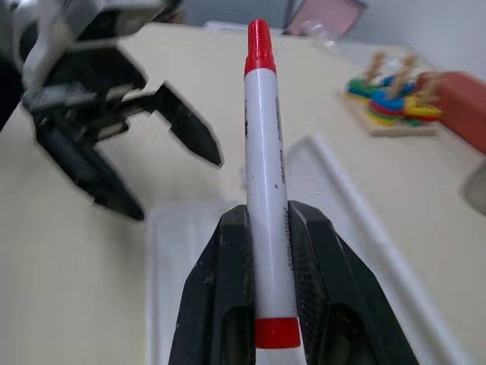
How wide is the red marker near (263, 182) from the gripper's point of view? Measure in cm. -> For the red marker near (263, 182), the width is 1.3 cm.
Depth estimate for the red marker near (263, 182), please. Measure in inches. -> The z-distance from the camera to the red marker near (263, 182) is 3.8 in.
